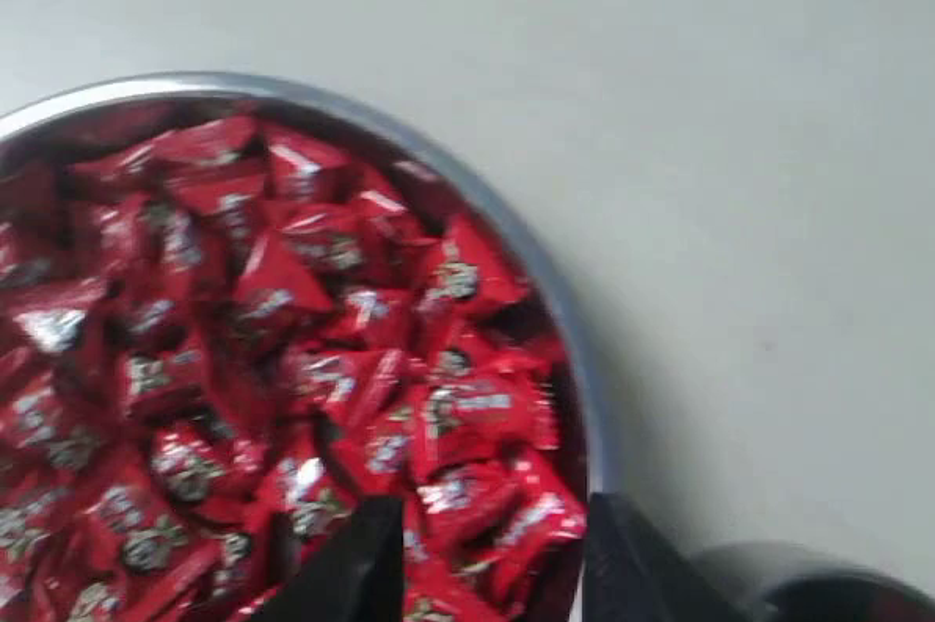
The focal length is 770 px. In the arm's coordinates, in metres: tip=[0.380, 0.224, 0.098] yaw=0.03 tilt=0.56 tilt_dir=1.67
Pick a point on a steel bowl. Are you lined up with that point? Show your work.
Steel bowl: at (82, 124)
Going straight down, the gripper lands at: (505, 528)
Gap right in the image ≈ -0.128 m
Gap up in the image ≈ 0.117 m
Image right, in the arm's axes = (cos(yaw), sin(yaw)) = (cos(0.03), sin(0.03)) = (1.000, 0.030)
Image up, in the arm's axes = (-sin(yaw), cos(yaw)) = (-0.030, 1.000)
Move = gap right · image right + gap up · image up = -0.128 · (1.000, 0.030) + 0.117 · (-0.030, 1.000) = (-0.132, 0.113) m
Target = tip + move = (0.380, 0.224) + (-0.132, 0.113) = (0.248, 0.337) m
Length of the move = √((-0.132)² + 0.113²) = 0.174 m
Lined up (within 0.02 m)? 0.174 ≥ 0.02, so no
